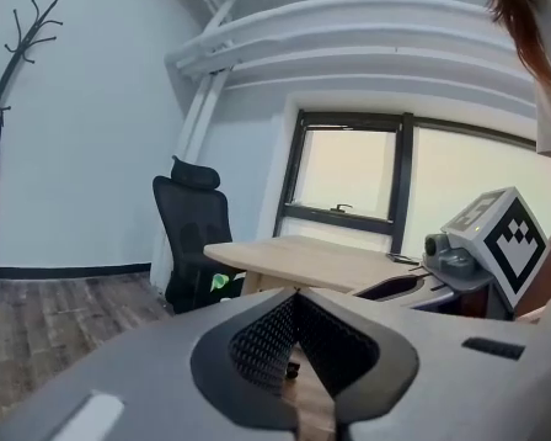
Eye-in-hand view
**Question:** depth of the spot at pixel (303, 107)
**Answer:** 1434 mm

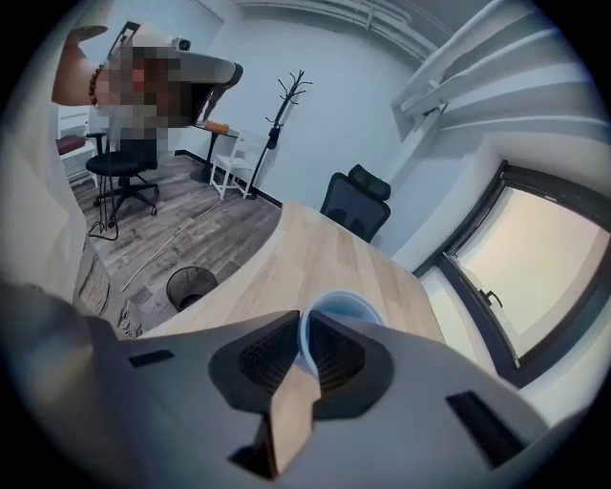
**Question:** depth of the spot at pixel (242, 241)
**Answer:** 1282 mm

